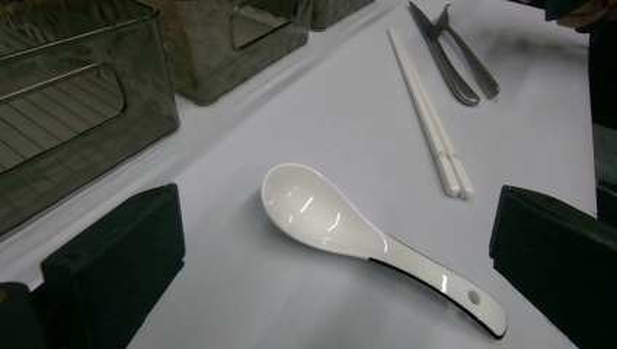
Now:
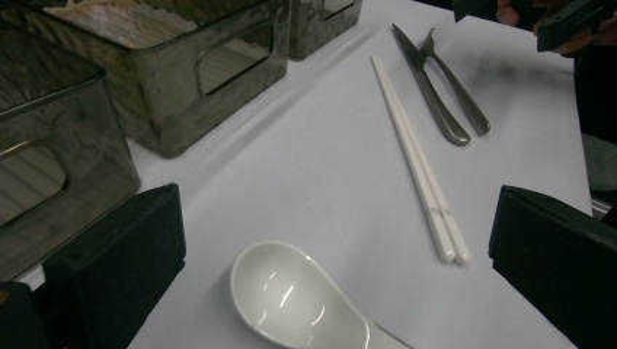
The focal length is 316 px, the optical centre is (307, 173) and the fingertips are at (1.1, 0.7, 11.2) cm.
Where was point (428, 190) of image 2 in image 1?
[437, 139]
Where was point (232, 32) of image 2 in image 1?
out of view
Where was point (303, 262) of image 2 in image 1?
[322, 180]
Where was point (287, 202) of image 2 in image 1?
[308, 143]
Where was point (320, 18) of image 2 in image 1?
out of view
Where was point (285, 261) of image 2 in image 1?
[307, 178]
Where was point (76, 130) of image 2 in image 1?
[134, 62]
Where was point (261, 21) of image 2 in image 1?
out of view
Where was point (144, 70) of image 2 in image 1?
[188, 18]
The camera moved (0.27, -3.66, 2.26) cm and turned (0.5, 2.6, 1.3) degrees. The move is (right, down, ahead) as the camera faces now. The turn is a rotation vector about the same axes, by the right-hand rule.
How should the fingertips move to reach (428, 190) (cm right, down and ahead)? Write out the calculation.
Same point in image 1: (437, 139)
Lens distortion: small
Corrected for the turn = (437, 139) rotated by (-0.5, -2.6, -1.3) degrees = (420, 140)
Parallax in y = 140 - 190 = -50 px
Pixels from centre = 140 - 173 = -33 px
Depth = (focal length × move down - pixels from centre × move ahead) / parallax = (316 × (-3.66) - (-33) × 2.26) / (-50) = (-1156.56 - (-74.58)) / (-50) = -1081.98 / (-50) = 21.6 cm
Right of the camera = (x - centre x) × depth / focal length = (428 - 307) × 21.6 / 316 = 8.3 cm
Down from the camera = (y - centre y) × depth / focal length = (190 - 173) × 21.6 / 316 = 1.2 cm
From the fingertips = (right, down, depth) - fingertips = (8.3, 1.2, 21.6) - (1.1, 0.7, 11.2) = (7.2, 0.5, 10.4) cm
Would closing now pinch that exact spot? no
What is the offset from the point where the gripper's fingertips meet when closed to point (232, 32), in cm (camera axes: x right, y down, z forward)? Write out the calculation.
Same point in image 1: out of view, so can't triangulate
Depth by eye ≈ 20.5 cm
Right of the camera = (x - centre x) × depth / focal length = (232 - 307) × 20.5 / 316 = -4.9 cm
Down from the camera = (y - centre y) × depth / focal length = (32 - 173) × 20.5 / 316 = -9.1 cm
From the fingertips = (right, down, depth) - fingertips = (-4.9, -9.1, 20.5) - (1.1, 0.7, 11.2) = (-6.0, -9.8, 9.3) cm
Would closing now pinch that exact spot? no
